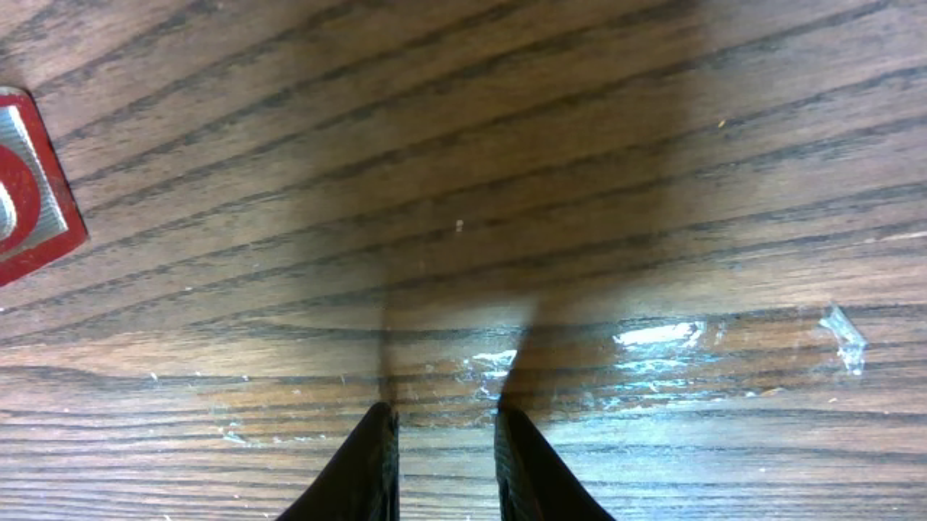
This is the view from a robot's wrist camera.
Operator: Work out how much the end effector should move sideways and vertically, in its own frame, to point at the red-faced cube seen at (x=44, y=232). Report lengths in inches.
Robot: 3.0 inches to the left, 1.6 inches up
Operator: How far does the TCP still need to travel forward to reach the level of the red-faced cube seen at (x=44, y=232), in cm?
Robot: 0.7 centimeters
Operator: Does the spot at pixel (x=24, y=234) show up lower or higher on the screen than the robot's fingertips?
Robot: higher
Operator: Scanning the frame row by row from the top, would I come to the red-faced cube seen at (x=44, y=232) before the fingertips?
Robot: yes
